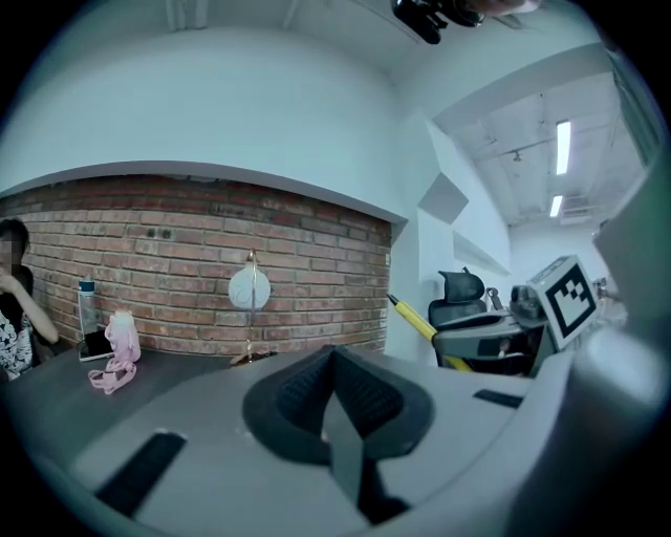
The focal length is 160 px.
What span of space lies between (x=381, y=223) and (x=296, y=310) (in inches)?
25.75

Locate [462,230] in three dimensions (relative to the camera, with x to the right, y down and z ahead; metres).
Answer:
(1.052, -0.312, 1.077)

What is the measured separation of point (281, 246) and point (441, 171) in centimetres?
82.6

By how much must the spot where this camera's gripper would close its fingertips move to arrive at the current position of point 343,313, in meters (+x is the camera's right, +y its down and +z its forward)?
(0.033, 0.161, 0.626)

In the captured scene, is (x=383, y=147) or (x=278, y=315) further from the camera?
(x=383, y=147)

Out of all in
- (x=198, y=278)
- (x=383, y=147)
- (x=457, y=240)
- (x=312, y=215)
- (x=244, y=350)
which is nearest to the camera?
(x=198, y=278)

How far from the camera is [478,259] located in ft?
5.52

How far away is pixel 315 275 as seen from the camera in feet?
2.23

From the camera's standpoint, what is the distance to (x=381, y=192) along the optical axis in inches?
27.61

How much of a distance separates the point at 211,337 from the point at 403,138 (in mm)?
1433

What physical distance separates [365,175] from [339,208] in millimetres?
198

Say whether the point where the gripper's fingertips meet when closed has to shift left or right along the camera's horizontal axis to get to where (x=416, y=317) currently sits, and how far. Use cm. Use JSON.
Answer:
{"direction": "right", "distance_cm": 10.0}

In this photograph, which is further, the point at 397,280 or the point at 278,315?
the point at 397,280

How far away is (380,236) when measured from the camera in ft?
2.84

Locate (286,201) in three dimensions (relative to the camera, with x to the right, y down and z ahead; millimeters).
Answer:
(-205, -283, 632)

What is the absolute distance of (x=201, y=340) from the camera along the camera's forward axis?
455 millimetres

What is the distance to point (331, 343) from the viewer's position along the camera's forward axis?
69.9 centimetres

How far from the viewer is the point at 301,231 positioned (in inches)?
25.98

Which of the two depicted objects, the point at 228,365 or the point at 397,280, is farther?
the point at 397,280

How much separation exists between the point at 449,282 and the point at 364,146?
2.548ft

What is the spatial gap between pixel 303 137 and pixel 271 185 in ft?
0.79

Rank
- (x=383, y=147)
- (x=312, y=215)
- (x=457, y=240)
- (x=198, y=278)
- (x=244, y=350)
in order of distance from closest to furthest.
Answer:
1. (x=198, y=278)
2. (x=244, y=350)
3. (x=312, y=215)
4. (x=383, y=147)
5. (x=457, y=240)

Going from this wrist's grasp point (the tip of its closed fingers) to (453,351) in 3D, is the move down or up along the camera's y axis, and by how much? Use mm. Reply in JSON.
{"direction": "down", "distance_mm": 43}

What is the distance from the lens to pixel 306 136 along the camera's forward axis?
533 mm

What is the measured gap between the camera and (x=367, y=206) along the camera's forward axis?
2.250ft

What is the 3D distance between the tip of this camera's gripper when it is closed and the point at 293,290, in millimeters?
553

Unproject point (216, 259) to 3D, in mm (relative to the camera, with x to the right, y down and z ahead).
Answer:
(-434, -31, 503)
